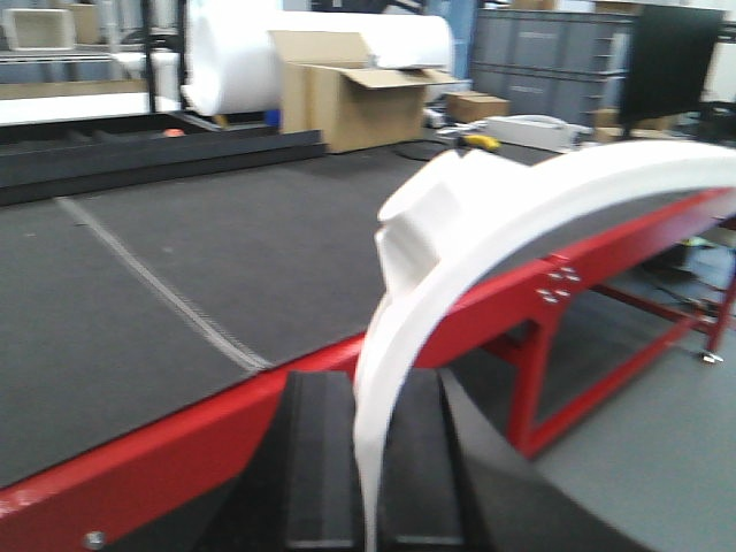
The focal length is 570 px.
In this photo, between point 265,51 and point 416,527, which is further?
point 265,51

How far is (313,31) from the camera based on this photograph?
185.0 cm

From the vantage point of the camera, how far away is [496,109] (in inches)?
86.97

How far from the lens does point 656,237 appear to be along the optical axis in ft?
4.297

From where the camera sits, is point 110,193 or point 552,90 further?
point 552,90

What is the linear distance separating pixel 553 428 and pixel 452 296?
1.583m

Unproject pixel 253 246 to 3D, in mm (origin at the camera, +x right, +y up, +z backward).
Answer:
(-211, 19, -1063)

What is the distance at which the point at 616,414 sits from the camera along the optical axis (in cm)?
177.6

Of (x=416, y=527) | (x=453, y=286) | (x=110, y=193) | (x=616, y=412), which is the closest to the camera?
(x=416, y=527)

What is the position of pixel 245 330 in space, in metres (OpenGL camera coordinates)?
(-0.167, -0.102, -0.785)

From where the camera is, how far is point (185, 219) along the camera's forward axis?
3.902 feet

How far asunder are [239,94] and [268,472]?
1.923 metres

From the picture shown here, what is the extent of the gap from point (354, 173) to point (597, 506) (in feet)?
3.446

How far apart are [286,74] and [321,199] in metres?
0.584

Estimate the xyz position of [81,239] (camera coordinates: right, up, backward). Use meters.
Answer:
(-0.533, 0.032, -1.073)

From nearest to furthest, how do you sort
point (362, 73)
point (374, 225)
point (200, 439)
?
point (200, 439) < point (374, 225) < point (362, 73)

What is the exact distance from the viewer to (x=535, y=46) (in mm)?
2158

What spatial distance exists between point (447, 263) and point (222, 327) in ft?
2.400

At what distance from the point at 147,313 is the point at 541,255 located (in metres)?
0.675

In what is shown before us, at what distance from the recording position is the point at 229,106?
1891 mm

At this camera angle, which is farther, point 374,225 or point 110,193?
point 110,193

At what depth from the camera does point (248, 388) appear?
0.670 m

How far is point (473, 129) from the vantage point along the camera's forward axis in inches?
80.74
